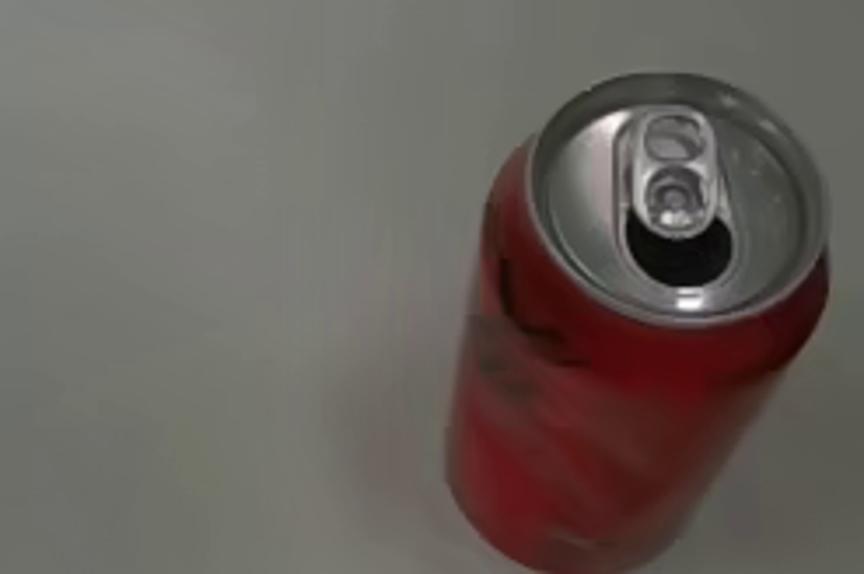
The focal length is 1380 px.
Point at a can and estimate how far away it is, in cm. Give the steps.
Pixel: (631, 292)
Endpoints: (483, 228), (757, 411)
Apparent span = sqrt((757 - 483)^2 + (411 - 228)^2) = 329 px
True span ≈ 6.2 cm
Distance = focal length * true span / apparent span = 1380 * 6.2 / 329 = 26.0 cm
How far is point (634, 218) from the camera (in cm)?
24.8
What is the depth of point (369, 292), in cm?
37.7
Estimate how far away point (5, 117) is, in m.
0.396
